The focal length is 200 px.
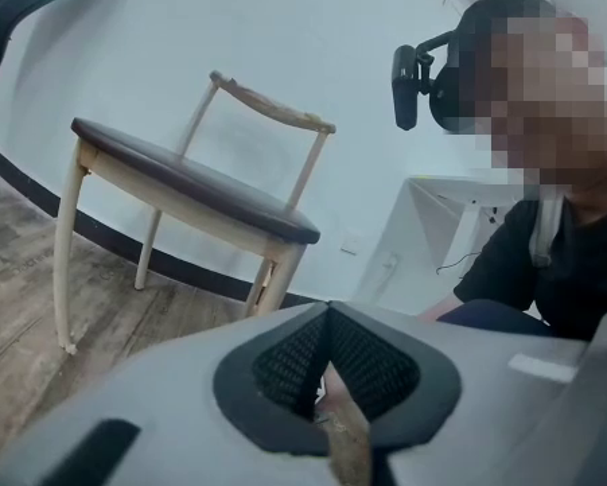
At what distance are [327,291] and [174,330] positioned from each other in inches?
23.83

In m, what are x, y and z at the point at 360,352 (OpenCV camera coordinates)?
(0.026, 0.053, 0.091)

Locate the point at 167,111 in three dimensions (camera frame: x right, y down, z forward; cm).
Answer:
(-47.4, -42.3, 52.8)

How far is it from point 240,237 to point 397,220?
84.6 cm

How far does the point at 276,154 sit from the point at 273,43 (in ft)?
1.437

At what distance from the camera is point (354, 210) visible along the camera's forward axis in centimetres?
82.0

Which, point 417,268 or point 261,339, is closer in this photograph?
point 261,339

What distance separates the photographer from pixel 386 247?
3.027 ft

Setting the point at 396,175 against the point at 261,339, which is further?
the point at 396,175

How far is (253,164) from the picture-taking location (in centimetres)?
66.3

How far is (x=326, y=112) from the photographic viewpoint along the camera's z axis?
0.665 m

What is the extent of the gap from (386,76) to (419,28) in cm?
46.7

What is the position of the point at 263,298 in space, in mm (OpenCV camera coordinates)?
(-53, 74, 269)

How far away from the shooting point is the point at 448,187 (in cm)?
68.9

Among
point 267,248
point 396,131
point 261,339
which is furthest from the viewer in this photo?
point 396,131

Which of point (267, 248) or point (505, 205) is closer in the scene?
point (267, 248)

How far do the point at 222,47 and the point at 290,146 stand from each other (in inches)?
17.79

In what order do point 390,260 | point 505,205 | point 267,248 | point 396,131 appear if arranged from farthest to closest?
point 390,260, point 396,131, point 505,205, point 267,248

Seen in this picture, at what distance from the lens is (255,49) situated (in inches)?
20.60

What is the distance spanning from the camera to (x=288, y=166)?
695 mm

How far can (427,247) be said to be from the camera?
1.007 meters

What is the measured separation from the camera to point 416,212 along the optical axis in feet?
3.002

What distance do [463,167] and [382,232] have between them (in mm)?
695
